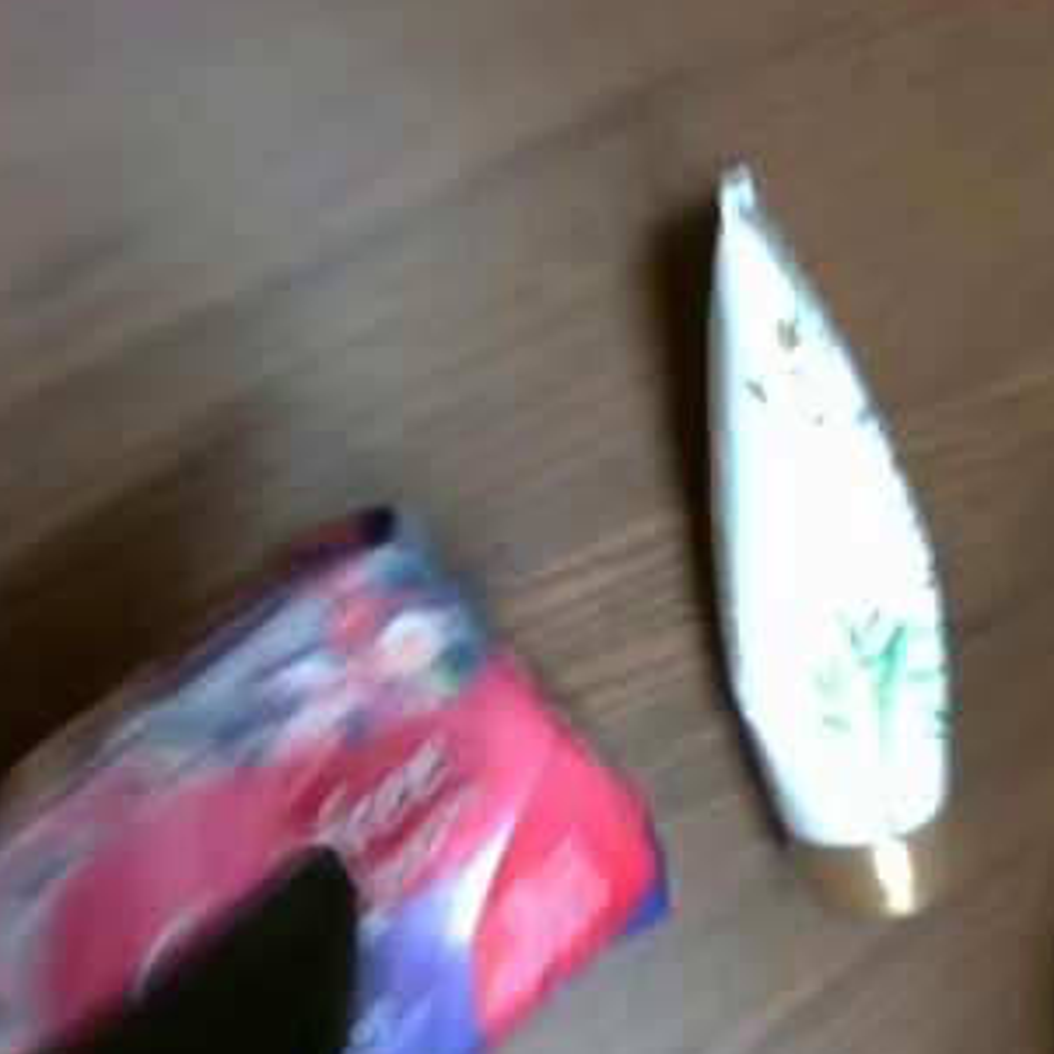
the tube at pixel (x=835, y=621) width (real) (cm): 5.7
